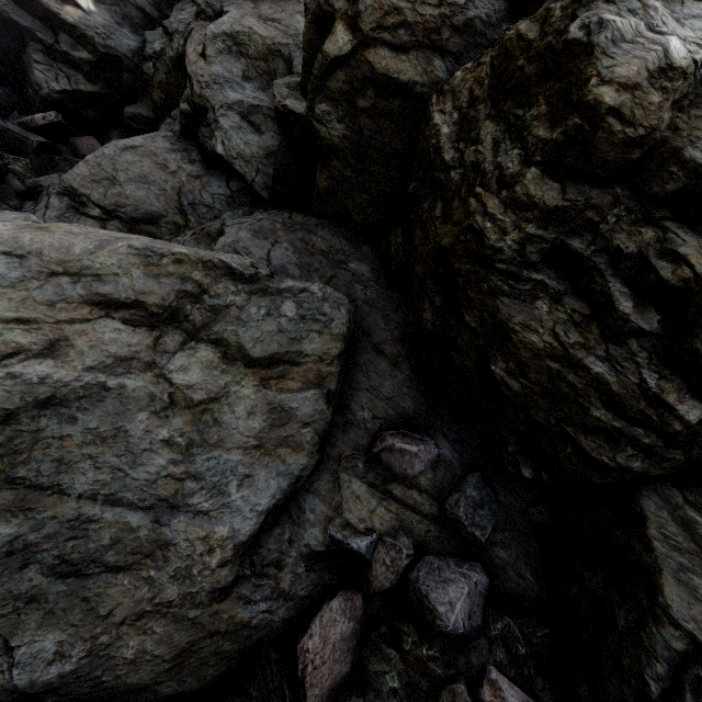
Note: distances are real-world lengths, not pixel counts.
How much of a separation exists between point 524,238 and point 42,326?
3.53 m

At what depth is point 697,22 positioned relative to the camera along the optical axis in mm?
2326

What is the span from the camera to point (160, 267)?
280 centimetres

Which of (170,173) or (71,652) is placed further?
(170,173)

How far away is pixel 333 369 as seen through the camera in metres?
3.59

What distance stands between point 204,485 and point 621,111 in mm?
3928

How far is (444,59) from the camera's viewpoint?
3.99m

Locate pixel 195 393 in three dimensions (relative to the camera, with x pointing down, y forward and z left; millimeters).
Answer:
(341, 2836, 1254)

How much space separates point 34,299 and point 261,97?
5535 mm

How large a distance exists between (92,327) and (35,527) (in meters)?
1.44

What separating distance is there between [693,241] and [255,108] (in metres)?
6.37

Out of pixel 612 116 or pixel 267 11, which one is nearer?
pixel 612 116

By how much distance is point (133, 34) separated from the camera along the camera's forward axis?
857cm

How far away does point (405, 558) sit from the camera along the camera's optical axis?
3195 mm

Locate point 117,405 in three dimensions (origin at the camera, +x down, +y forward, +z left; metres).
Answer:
(0.40, 2.56, 1.70)

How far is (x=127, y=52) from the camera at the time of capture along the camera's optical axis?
8.28 meters

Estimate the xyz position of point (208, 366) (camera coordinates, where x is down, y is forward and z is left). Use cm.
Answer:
(13, 295, 119)

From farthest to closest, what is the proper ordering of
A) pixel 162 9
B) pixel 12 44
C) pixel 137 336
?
pixel 162 9 > pixel 12 44 > pixel 137 336

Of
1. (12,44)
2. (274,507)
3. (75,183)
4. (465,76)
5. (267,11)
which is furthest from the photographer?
(12,44)

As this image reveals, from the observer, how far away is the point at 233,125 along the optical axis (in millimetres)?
5941

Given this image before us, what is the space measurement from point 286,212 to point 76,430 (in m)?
3.87

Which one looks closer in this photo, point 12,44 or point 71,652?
point 71,652

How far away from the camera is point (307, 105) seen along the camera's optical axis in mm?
4398
